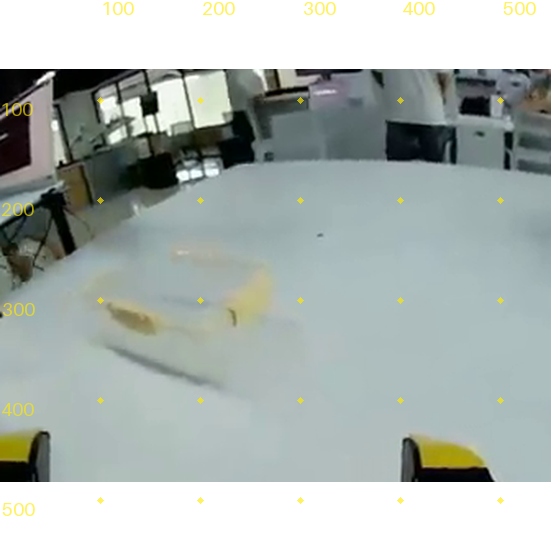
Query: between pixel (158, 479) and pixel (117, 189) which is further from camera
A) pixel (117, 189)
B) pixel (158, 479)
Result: A)
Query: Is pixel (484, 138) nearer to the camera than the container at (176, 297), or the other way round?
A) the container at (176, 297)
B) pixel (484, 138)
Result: A)
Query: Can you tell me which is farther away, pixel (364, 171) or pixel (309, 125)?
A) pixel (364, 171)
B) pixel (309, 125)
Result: B)
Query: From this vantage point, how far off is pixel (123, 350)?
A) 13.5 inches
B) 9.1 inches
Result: A)
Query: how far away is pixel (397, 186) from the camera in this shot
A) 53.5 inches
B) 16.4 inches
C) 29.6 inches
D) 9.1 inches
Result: C)
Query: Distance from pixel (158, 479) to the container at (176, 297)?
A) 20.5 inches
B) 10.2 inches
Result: B)
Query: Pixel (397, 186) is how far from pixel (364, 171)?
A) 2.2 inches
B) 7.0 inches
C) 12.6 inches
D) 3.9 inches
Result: B)
